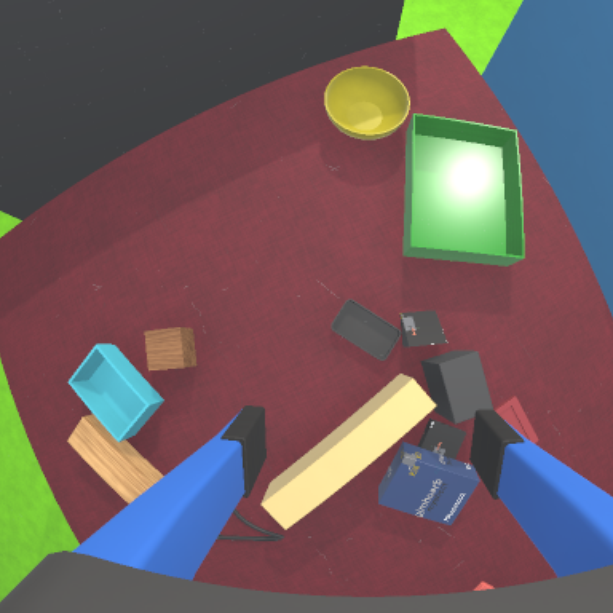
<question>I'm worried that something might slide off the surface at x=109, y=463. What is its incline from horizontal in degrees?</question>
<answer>0°</answer>
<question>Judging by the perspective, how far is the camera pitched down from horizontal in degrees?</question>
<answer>84°</answer>
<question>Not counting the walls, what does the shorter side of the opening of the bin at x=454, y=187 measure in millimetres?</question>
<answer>137 mm</answer>
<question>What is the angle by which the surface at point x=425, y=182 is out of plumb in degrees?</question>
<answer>90°</answer>
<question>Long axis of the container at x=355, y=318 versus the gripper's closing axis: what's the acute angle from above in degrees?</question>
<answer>31°</answer>
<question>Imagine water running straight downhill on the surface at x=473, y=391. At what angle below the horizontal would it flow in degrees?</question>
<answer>0°</answer>
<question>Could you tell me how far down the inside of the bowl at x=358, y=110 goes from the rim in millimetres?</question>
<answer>43 mm</answer>
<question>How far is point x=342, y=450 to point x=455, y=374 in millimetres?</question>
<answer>141 mm</answer>
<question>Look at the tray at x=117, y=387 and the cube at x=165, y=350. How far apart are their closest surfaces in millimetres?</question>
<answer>29 mm</answer>
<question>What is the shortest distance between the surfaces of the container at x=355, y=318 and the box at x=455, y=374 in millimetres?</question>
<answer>40 mm</answer>
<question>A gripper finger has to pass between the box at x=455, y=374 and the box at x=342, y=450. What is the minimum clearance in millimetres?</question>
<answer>12 mm</answer>
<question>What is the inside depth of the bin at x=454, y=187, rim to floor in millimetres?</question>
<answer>49 mm</answer>
